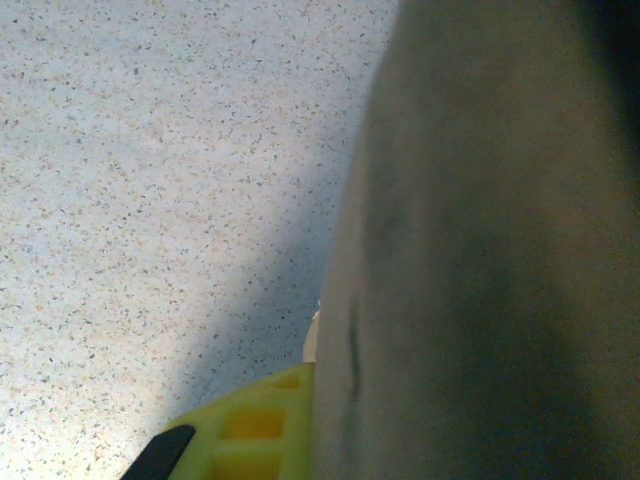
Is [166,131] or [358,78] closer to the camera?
[166,131]

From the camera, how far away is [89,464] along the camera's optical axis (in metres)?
0.287

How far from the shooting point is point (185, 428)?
6.1 cm

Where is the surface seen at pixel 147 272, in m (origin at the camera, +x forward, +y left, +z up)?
(0.299, 0.133, -0.025)

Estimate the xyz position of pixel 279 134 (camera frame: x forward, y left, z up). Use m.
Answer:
(0.317, 0.033, 0.085)

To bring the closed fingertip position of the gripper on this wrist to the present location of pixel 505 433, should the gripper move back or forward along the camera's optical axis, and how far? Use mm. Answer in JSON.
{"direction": "back", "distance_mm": 39}

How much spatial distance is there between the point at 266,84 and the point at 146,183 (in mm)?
124

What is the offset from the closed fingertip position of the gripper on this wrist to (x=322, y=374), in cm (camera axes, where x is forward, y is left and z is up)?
(-1.5, 0.1, 0.7)

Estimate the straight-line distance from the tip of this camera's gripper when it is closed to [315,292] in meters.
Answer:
0.224

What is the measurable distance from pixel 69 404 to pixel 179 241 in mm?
145

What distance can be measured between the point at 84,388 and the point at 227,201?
177mm

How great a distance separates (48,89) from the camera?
293mm

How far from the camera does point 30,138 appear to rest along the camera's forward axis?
29.0 cm

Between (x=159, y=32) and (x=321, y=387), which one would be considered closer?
(x=321, y=387)

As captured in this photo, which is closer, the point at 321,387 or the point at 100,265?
the point at 321,387

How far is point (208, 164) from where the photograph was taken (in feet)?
1.011

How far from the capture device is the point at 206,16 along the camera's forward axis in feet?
1.022

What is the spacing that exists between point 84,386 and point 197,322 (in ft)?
0.309

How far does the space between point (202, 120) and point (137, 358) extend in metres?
0.191

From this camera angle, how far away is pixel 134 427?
11.53 inches

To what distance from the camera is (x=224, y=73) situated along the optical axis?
1.024 feet

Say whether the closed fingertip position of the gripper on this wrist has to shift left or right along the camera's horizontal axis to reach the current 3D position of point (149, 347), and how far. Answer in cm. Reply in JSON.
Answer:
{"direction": "left", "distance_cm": 13.2}

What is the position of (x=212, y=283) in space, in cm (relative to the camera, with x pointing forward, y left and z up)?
(30.5, 8.4, -3.5)

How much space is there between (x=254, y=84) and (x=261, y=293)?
0.555ft

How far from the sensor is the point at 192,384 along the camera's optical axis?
0.300 meters
